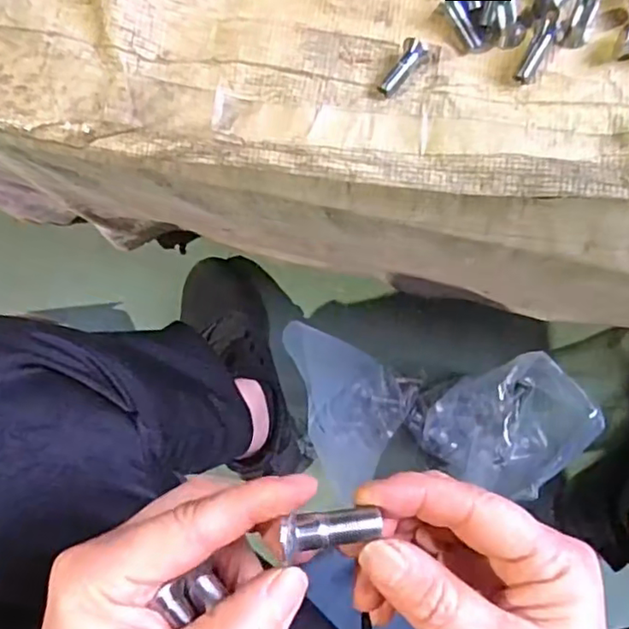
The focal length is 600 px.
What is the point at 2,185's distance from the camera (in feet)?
1.81

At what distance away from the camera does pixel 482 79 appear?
369 mm

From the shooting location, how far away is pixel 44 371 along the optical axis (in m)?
0.29

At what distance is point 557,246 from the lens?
381 mm

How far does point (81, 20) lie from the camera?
0.37 meters

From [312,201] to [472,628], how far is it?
0.27 meters

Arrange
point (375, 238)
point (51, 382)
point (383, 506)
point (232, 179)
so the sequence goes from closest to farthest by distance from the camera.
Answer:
point (383, 506) → point (51, 382) → point (232, 179) → point (375, 238)

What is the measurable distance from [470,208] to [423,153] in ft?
0.16

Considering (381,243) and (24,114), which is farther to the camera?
(381,243)

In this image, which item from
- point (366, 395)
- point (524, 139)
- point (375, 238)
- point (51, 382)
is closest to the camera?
point (51, 382)

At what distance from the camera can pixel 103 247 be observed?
0.70 m

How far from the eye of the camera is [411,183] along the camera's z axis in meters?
0.35

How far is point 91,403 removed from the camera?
30.4 centimetres

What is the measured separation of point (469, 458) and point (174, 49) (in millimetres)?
457

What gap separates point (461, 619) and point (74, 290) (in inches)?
24.30

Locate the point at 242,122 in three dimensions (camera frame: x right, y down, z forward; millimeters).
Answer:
(-44, -117, 363)

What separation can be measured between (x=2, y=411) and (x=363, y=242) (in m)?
0.30

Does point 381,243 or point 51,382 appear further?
point 381,243

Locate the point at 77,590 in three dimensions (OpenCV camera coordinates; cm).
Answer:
(-7.3, 8.5, 18.3)

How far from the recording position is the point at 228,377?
52.2 cm

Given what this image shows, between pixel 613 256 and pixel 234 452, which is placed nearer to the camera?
pixel 613 256

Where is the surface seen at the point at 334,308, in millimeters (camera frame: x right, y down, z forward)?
(23, -6, 687)

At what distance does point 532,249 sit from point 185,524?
29.3 centimetres
